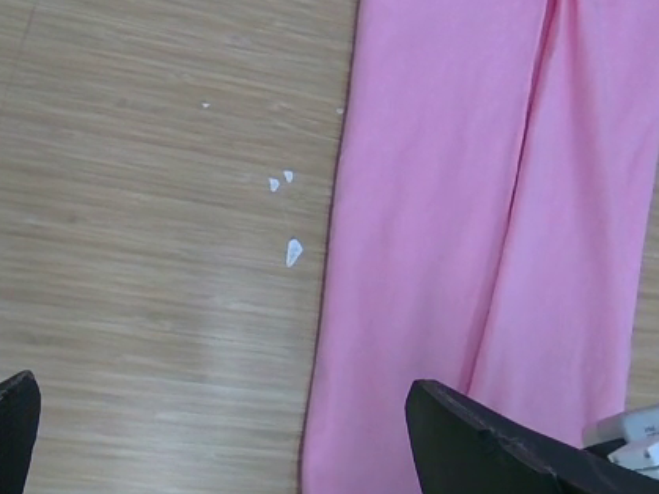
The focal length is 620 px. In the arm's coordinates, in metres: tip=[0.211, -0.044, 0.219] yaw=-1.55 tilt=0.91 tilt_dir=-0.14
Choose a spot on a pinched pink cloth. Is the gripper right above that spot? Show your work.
Pinched pink cloth: at (515, 58)
Where the gripper would land: (158, 352)
Gap right in the picture ≈ 0.225 m
Gap up in the picture ≈ 0.185 m
Picture right, in the arm's axes = (cos(yaw), sin(yaw)) = (cos(-1.55), sin(-1.55)) = (0.021, -1.000)
Picture up, in the arm's axes = (-sin(yaw), cos(yaw)) = (1.000, 0.021)
Move = gap right × picture right + gap up × picture up = 0.225 × (0.021, -1.000) + 0.185 × (1.000, 0.021) = (0.190, -0.221) m
Goal = tip + move = (0.211, -0.044) + (0.190, -0.221) = (0.401, -0.265) m
Distance to move = √(0.190² + (-0.221)²) = 0.291 m
Lined up (within 0.02 m)? 0.291 ≥ 0.02, so no
